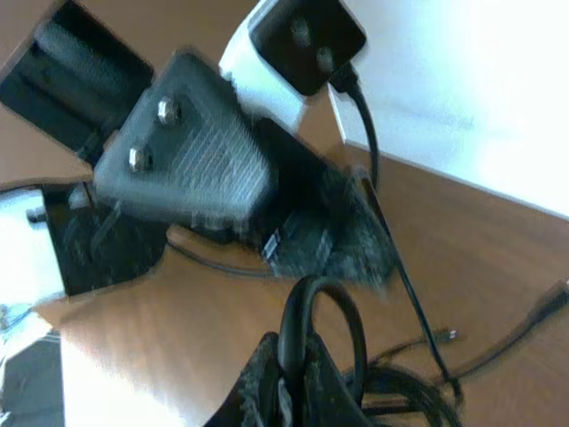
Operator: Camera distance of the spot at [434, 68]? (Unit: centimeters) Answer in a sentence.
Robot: Measured from the camera, the spot at [434, 68] is 64.7 centimeters away.
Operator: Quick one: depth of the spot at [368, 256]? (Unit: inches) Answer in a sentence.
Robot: The spot at [368, 256] appears at a camera distance of 6.4 inches.
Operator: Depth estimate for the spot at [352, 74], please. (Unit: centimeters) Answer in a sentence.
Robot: From the viewpoint of this photo, the spot at [352, 74] is 19.6 centimeters away.
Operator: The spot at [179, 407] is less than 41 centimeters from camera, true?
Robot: No.
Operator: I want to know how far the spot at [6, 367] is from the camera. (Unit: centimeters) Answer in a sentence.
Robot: Seen from the camera, the spot at [6, 367] lies at a depth of 194.5 centimeters.
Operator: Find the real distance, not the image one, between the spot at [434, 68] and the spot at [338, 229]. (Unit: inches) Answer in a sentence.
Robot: As the crow flies, the spot at [434, 68] to the spot at [338, 229] is 22.9 inches.
